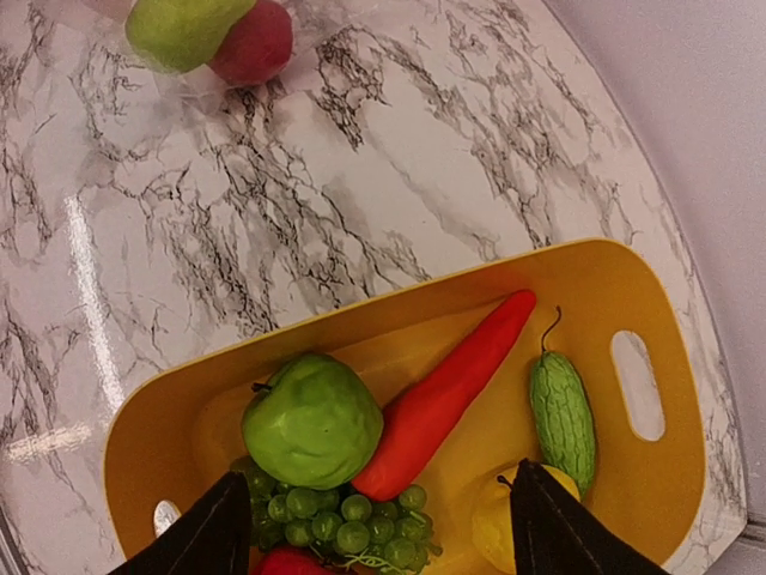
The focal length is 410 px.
What vertical offset, in the gripper frame, lies between the red fruit at column 256, row 48 and the gripper's approach axis? Reply in plain English.
Move 5.0 in up.
find the forward offset of the green pear-like fruit at column 312, row 431 from the fingertips along the tool axis
Reply in plain English.
That'd be 3.1 in.
Advance the TCP 4 in along its approach direction: would it remain short of the red fruit at column 256, row 48? Yes or no?
yes
Which way should the end effector shift to line up with the red fruit at column 256, row 48, left or right? Reply in plain English.
Left for the red fruit at column 256, row 48.
